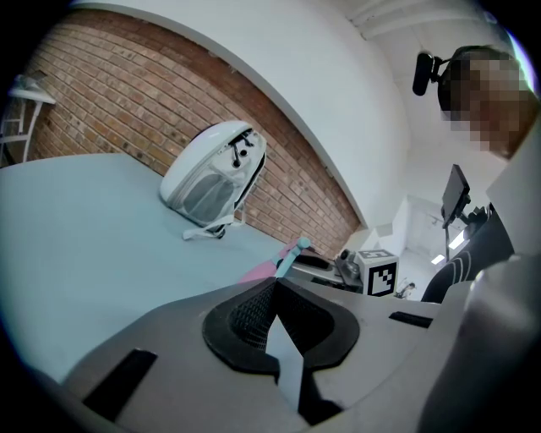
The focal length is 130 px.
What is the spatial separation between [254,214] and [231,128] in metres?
0.55

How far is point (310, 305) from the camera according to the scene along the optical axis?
6.6 centimetres

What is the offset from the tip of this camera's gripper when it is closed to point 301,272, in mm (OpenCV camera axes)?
(35, 32, 70)

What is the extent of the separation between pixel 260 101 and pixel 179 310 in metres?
0.86

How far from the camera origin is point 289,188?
86.0cm

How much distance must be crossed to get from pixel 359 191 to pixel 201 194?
3.919 feet

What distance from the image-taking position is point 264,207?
2.742 feet

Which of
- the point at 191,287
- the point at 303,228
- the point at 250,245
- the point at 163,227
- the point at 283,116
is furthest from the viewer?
the point at 303,228

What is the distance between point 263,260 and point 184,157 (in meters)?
0.47

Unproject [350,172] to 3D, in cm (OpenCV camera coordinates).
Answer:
(59.4, -33.8, 86.3)

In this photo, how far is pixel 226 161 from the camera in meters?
0.35

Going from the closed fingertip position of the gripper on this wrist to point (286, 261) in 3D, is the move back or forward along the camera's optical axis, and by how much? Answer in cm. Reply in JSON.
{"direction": "forward", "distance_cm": 5.8}

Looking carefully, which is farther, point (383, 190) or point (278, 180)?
point (383, 190)

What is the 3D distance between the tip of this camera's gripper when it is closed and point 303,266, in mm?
92

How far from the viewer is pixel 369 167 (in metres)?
0.95

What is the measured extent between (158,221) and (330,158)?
91.7 cm

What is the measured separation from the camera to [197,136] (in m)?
0.34

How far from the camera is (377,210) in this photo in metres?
1.30

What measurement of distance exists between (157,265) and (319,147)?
90.4 cm

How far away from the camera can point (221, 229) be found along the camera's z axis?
412mm

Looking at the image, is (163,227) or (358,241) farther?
(358,241)

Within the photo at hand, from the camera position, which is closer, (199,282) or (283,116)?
(199,282)

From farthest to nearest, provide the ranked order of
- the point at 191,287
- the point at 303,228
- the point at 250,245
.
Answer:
the point at 303,228 > the point at 250,245 > the point at 191,287

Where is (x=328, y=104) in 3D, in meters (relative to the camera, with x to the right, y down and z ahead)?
(0.337, -0.681, 0.592)

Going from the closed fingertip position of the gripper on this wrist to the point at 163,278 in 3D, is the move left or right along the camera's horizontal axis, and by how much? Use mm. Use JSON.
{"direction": "left", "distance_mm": 205}

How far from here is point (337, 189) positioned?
1.06 m

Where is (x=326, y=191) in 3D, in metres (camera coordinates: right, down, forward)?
(0.453, -0.207, 1.016)
